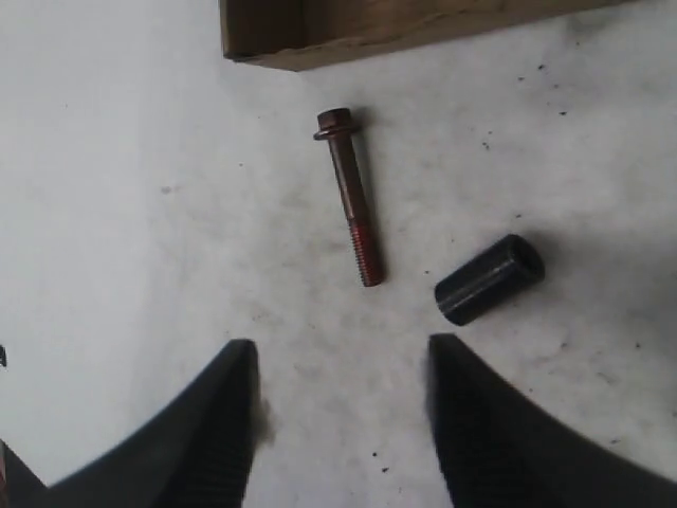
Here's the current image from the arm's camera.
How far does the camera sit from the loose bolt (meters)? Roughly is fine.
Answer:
around 0.21 m
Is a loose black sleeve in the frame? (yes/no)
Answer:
yes
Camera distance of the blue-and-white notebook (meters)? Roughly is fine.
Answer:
blue-and-white notebook not found
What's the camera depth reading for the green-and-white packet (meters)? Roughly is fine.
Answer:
no green-and-white packet visible
